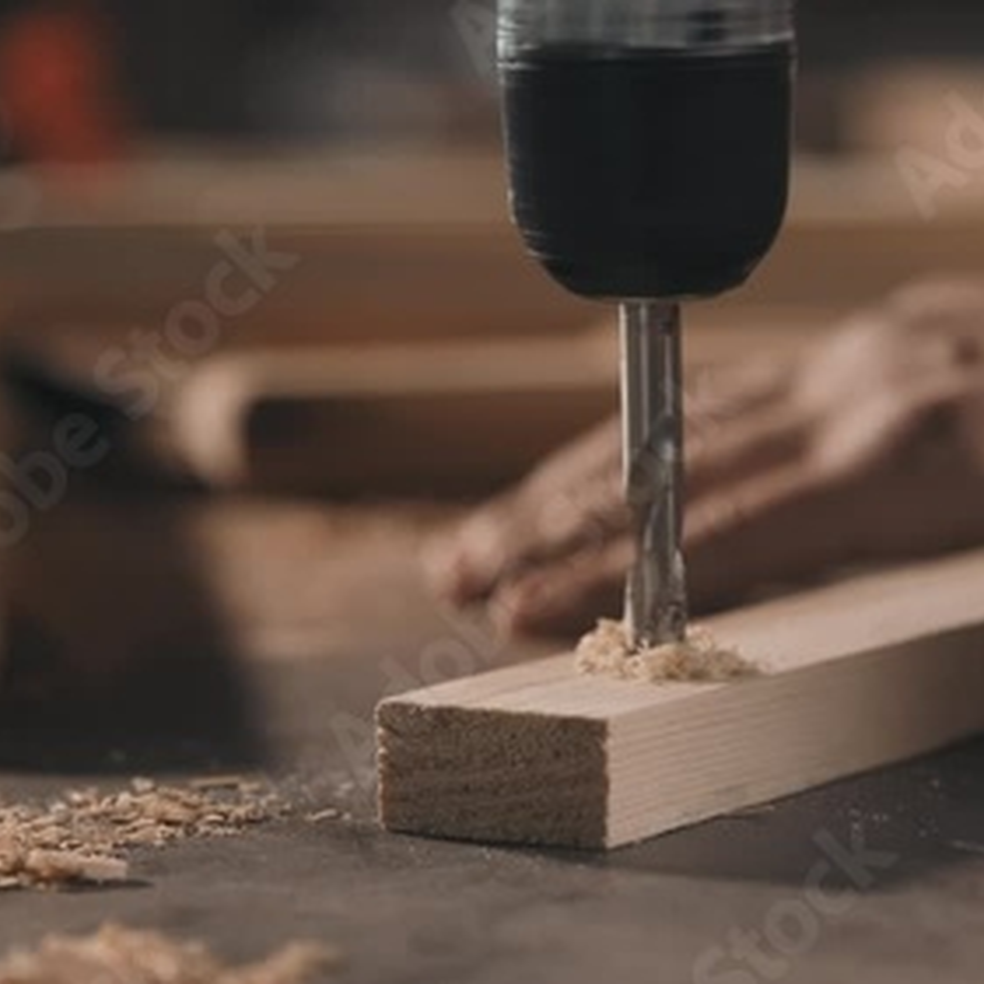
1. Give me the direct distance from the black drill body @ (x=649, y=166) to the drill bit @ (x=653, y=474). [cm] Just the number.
5.7
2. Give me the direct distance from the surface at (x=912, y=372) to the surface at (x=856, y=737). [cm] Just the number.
16.3
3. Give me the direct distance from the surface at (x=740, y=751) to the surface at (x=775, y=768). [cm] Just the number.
0.9
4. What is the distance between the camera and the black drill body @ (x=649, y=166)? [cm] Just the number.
69.3
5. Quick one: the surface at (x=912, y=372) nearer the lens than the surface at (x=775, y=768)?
no
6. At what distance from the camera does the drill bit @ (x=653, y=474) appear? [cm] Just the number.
72.9
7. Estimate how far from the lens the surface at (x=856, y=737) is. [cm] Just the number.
75.2
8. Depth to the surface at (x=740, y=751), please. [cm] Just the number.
72.7
